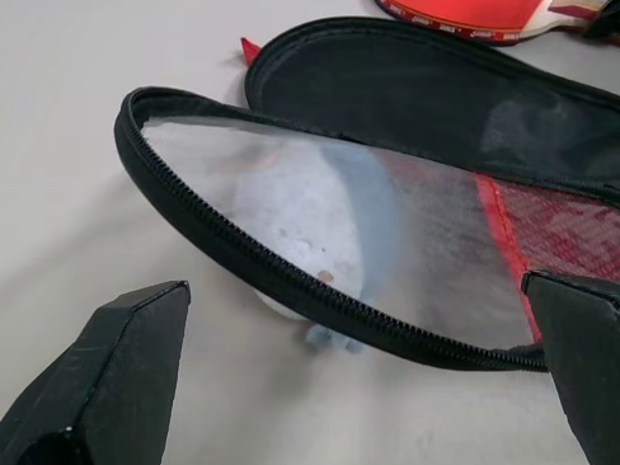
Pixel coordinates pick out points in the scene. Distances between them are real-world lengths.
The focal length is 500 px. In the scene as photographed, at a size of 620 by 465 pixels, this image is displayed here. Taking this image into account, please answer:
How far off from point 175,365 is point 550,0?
394 millimetres

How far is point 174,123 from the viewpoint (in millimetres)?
163

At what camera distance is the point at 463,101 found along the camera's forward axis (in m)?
0.306

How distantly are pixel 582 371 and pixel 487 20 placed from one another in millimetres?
332

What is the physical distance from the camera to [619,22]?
345 millimetres

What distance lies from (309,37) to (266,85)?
5.9cm

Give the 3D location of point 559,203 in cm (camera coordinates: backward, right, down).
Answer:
(-19.6, 9.8, -1.1)

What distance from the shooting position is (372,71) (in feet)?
1.037

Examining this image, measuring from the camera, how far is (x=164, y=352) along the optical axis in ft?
0.290

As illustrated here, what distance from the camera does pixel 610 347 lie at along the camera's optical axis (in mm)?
75

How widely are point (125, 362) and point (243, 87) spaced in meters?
0.249

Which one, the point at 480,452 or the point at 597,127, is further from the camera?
the point at 597,127

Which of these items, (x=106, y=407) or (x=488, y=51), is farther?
(x=488, y=51)

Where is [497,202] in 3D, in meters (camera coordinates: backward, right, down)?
(-0.190, 0.071, -0.011)

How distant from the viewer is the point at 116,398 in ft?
0.219

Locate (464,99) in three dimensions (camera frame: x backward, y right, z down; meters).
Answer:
(-0.307, 0.094, -0.081)

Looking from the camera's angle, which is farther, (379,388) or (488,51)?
(488,51)

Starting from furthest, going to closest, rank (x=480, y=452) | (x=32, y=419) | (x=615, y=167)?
(x=615, y=167), (x=480, y=452), (x=32, y=419)

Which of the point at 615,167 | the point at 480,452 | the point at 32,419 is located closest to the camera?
the point at 32,419

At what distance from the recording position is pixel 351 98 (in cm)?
29.6

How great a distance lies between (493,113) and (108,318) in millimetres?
277

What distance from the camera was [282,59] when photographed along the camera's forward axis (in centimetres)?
30.9

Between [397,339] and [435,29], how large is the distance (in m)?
0.294
